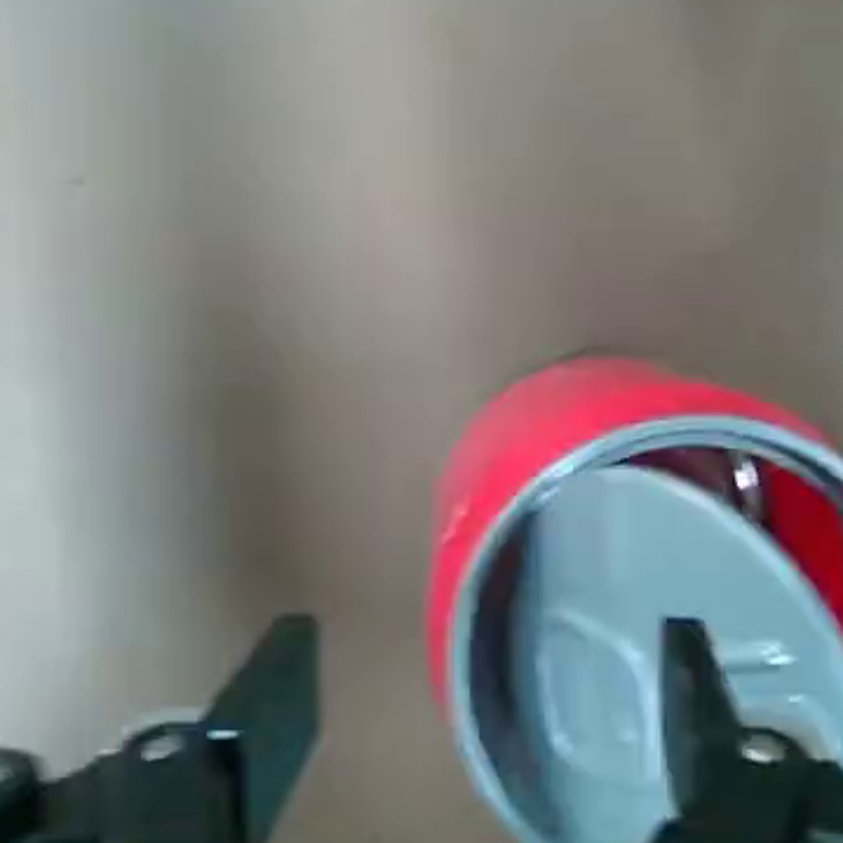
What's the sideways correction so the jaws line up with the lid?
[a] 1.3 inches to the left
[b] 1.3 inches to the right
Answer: [b]
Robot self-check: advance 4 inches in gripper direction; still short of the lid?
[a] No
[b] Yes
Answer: [b]
